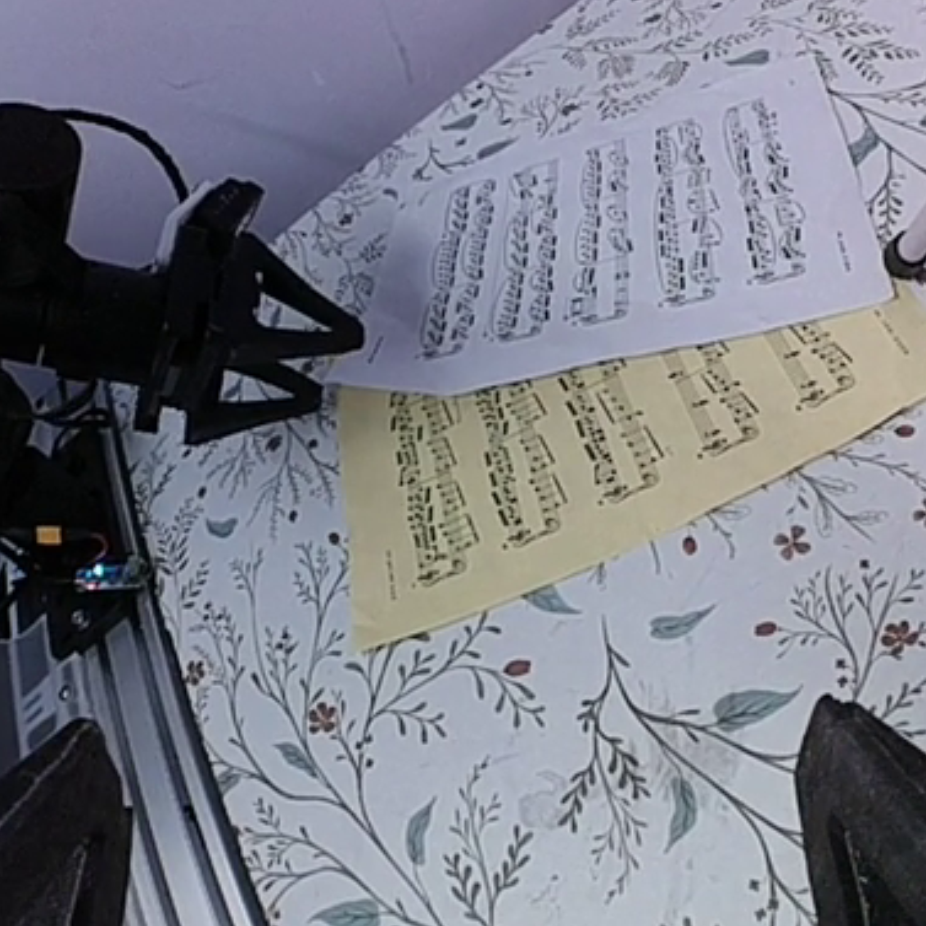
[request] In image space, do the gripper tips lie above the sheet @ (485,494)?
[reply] No.
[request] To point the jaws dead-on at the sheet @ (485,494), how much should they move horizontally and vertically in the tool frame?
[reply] It's 1.5 cm right and 14.2 cm down in the gripper's frame.
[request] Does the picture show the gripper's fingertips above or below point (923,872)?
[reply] In the picture, the gripper's fingertips are above point (923,872).
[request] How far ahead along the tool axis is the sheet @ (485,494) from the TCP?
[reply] 25.7 cm more.
